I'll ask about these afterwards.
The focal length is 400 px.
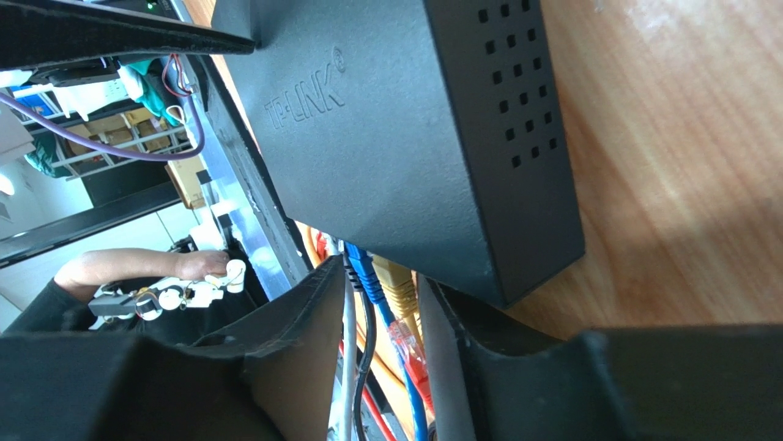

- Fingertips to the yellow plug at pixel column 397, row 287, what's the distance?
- 12 millimeters away.
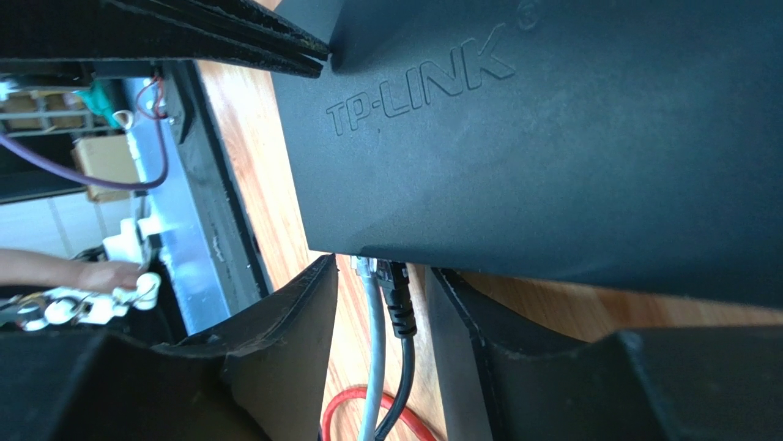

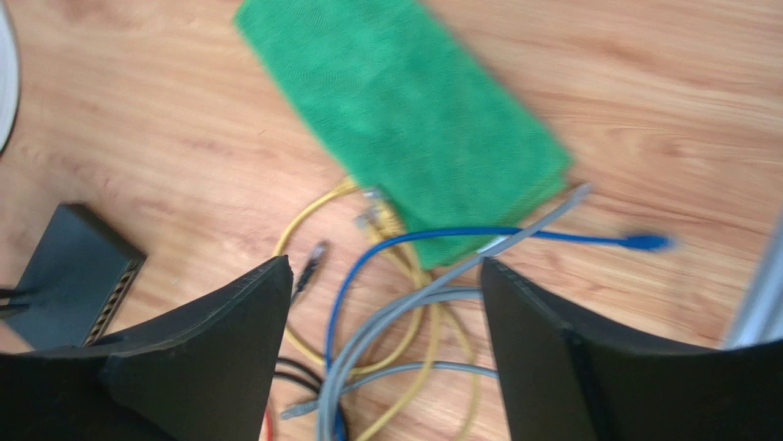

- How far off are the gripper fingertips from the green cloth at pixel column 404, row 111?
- That's about 217 millimeters.
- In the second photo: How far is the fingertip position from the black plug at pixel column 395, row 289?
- 10 millimeters.
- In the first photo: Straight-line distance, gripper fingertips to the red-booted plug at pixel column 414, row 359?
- About 36 millimeters.
